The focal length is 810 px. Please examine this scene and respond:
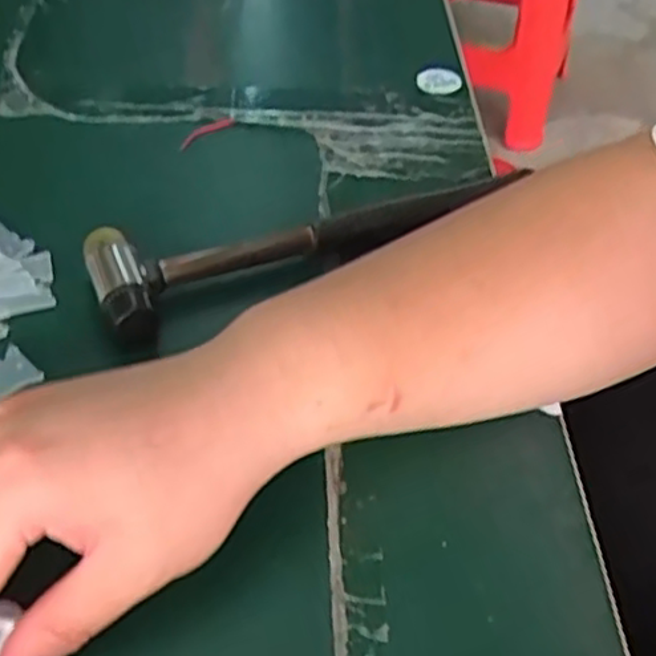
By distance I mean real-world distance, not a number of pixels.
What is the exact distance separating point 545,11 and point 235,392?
1.63m

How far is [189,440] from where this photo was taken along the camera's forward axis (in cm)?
24.8

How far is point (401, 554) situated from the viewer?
0.30 metres

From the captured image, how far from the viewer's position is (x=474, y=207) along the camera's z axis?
0.36 meters

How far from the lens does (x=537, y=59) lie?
1.73 m

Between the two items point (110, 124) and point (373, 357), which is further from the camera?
point (110, 124)

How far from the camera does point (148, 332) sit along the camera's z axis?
35.8 centimetres

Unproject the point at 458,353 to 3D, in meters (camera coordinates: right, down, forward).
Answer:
(0.047, 0.010, 0.297)

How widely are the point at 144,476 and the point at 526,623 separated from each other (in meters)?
0.15

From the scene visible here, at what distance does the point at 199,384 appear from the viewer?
10.42 inches

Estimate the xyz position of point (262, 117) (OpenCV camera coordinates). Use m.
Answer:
(-0.039, -0.124, 0.488)

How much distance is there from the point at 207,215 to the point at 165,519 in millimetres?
290

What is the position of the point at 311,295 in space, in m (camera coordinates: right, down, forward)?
(-0.007, -0.012, 0.308)

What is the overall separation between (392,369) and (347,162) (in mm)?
211

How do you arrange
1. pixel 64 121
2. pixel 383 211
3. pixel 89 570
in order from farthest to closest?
pixel 64 121 → pixel 383 211 → pixel 89 570

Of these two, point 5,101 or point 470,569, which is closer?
point 470,569

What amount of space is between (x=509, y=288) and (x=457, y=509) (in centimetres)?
8.6

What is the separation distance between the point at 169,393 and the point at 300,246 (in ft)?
0.50

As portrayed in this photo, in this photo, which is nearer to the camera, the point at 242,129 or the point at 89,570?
the point at 89,570

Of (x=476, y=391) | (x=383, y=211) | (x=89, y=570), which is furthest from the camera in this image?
(x=383, y=211)

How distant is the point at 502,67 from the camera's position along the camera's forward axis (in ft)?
5.45

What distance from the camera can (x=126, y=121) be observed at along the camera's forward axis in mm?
484

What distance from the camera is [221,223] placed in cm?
51.4
